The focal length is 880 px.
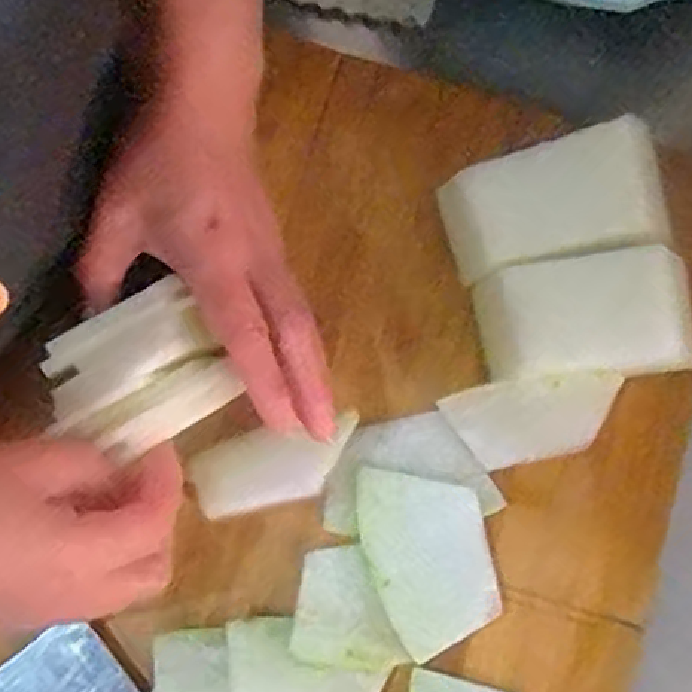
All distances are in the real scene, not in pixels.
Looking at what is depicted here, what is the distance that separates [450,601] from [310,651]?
6.3 cm

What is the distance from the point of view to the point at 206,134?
0.358m

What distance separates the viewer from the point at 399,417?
0.402 m

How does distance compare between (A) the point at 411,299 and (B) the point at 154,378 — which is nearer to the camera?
(B) the point at 154,378

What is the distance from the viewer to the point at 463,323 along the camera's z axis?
40.5cm

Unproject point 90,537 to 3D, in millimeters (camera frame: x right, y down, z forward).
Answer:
(-90, 68, 311)

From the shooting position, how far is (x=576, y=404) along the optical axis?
1.240ft

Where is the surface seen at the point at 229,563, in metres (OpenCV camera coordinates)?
(-0.051, 0.096, 0.391)

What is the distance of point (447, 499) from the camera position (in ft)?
1.276

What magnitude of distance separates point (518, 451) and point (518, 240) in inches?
3.65

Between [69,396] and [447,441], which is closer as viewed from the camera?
[69,396]

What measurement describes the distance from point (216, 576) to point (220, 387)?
0.307ft

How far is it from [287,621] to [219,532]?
4.9cm

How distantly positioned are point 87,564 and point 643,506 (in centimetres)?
23.8

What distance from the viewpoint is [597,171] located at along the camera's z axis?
1.196 ft

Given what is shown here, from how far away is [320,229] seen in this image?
413mm

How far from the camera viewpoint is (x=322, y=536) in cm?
39.0

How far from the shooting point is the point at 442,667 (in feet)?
1.243

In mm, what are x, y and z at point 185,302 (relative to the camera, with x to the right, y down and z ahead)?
(-65, -17, 351)

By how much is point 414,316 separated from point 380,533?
0.099m
